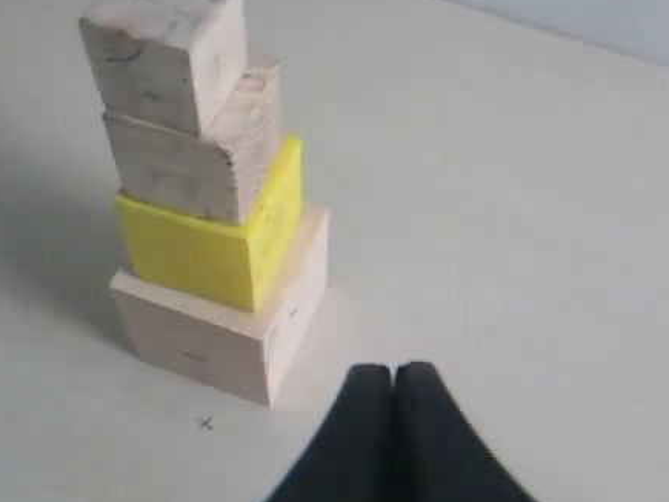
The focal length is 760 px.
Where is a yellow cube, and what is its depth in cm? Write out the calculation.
Position in the image: (223, 262)
Opposite edges: (134, 270), (301, 212)
Apparent span = sqrt((301 - 134)^2 + (270 - 212)^2) = 177 px
Physical span: about 8.2 cm
Distance from the camera = focal length * physical span / apparent span = 760 * 8.2 / 177 = 35.2 cm
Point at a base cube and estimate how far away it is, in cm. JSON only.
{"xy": [240, 353], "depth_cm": 36.5}
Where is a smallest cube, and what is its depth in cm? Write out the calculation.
Position in the image: (165, 30)
Opposite edges: (81, 15), (243, 69)
Apparent span = sqrt((243 - 81)^2 + (69 - 15)^2) = 171 px
Physical span: about 5.8 cm
Distance from the camera = focal length * physical span / apparent span = 760 * 5.8 / 171 = 25.8 cm
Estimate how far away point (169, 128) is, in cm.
27.0
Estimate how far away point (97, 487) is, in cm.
38.0
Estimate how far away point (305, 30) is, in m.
0.59
